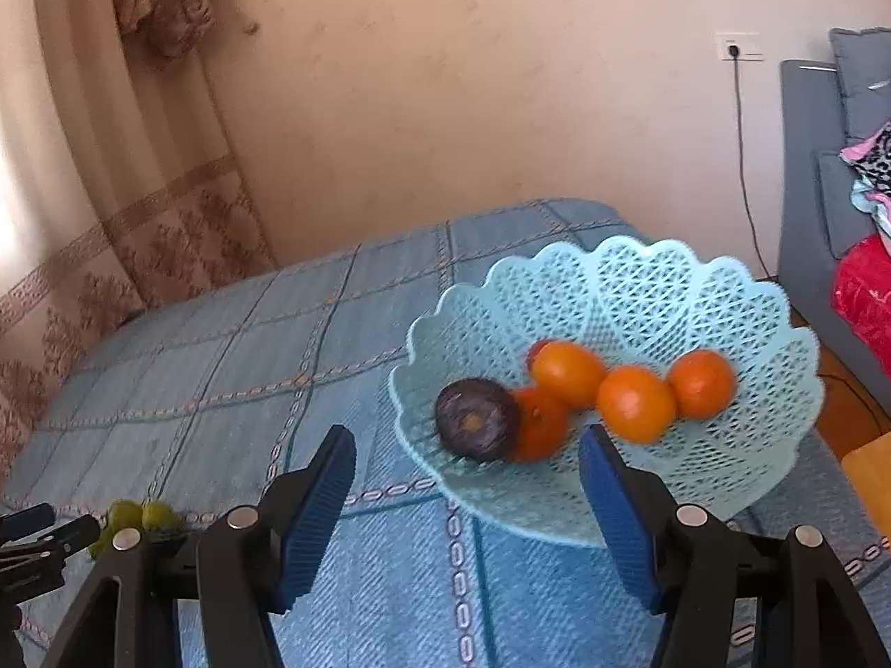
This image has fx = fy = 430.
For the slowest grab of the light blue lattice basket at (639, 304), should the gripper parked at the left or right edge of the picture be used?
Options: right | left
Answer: left
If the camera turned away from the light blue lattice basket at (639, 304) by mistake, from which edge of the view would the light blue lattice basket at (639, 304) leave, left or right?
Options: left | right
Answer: right
